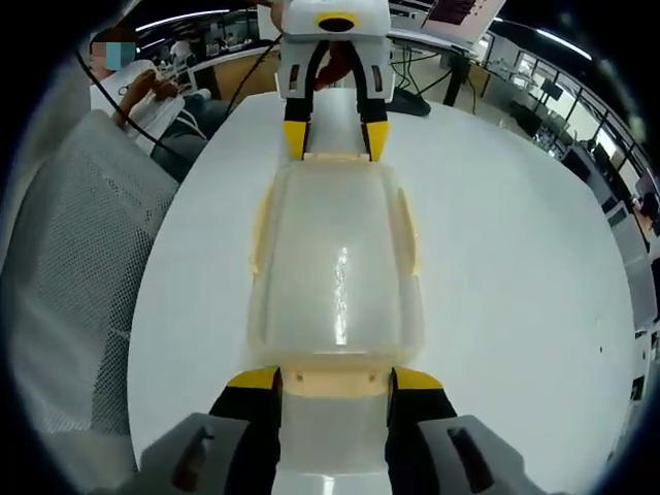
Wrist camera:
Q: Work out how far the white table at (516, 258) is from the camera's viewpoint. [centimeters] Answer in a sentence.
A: The range from the camera to the white table at (516, 258) is 16.2 cm.
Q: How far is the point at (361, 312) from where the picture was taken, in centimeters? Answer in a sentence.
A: The point at (361, 312) is at a depth of 13.6 cm.
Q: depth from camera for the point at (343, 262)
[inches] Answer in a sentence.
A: The z-distance from the camera to the point at (343, 262) is 6.0 in.
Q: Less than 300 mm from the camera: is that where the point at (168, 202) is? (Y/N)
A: Y
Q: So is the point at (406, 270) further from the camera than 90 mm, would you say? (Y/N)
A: Y
